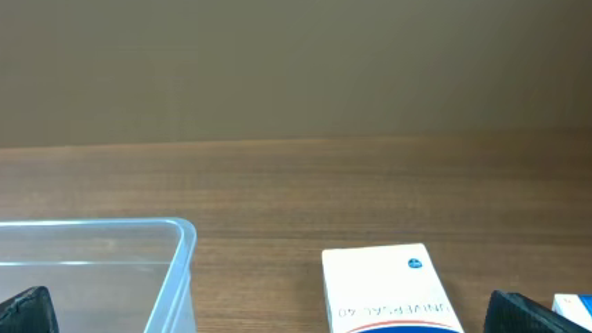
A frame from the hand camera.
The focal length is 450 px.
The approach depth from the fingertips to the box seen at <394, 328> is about fourteen centimetres.
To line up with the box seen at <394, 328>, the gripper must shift right.
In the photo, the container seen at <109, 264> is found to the left of the gripper.
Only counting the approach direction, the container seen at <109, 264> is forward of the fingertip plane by seventeen centimetres.
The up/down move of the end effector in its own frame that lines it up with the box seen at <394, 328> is fifteen centimetres down.
